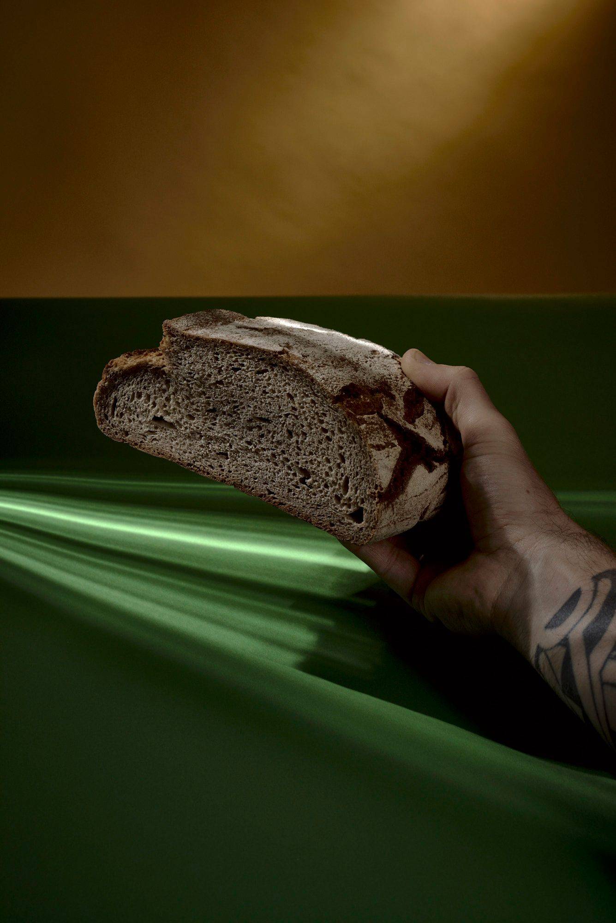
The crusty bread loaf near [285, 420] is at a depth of 41.3 cm.
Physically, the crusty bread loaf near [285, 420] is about 17.5 cm in length.
